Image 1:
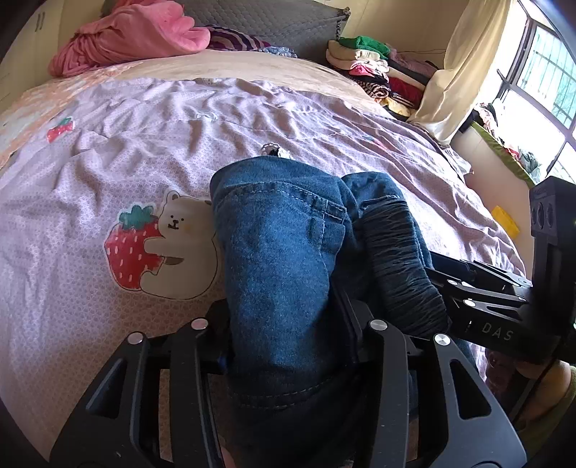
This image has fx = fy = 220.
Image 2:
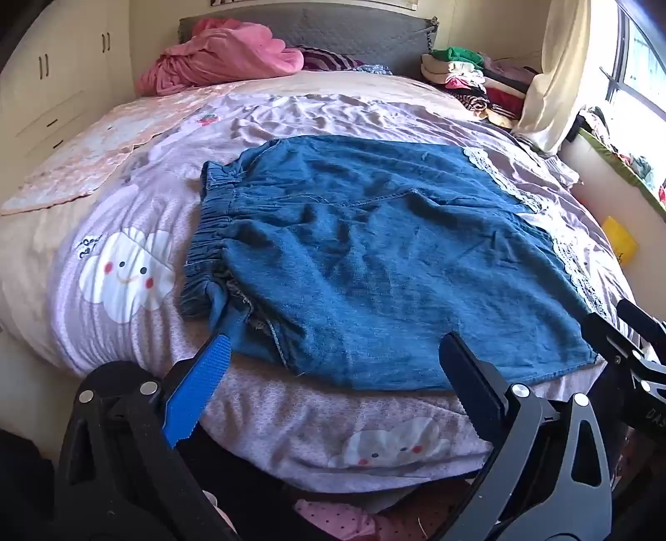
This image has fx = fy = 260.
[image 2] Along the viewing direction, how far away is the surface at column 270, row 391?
16.4 cm

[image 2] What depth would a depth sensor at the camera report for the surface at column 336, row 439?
16.4 cm

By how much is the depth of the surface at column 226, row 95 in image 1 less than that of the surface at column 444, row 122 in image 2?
23.7 cm

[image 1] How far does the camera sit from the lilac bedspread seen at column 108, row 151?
16.4 cm

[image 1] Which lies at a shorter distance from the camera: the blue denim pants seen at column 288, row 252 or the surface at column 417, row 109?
the blue denim pants seen at column 288, row 252

